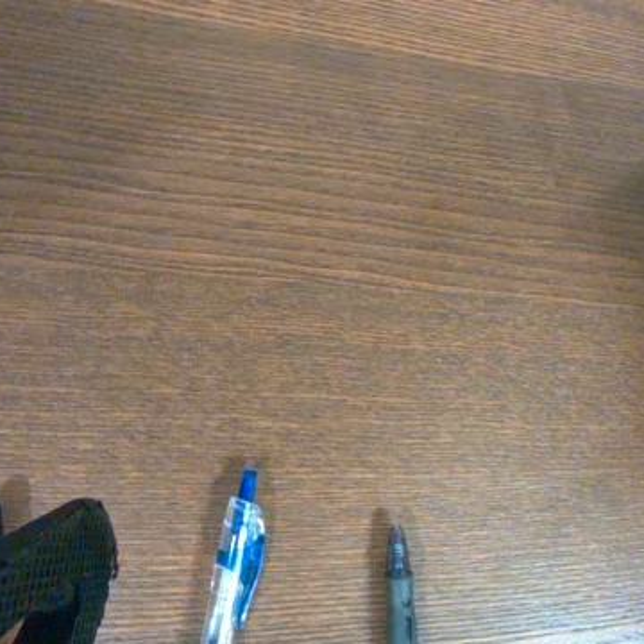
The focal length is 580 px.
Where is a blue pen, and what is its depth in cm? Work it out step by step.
Position in the image: (240, 564)
Edges: (216, 554), (264, 563)
Size in the image = √((264 − 216)² + (563 − 554)²) = 49 px
Actual size ≈ 1.7 cm
Distance from the camera = focal length × actual size / size in the image = 580 × 1.7 / 49 = 20.1 cm
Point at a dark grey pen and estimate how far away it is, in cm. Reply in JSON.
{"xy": [403, 607], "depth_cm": 21.4}
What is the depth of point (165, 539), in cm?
20.6
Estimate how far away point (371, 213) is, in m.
0.238
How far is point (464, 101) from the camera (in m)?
0.254
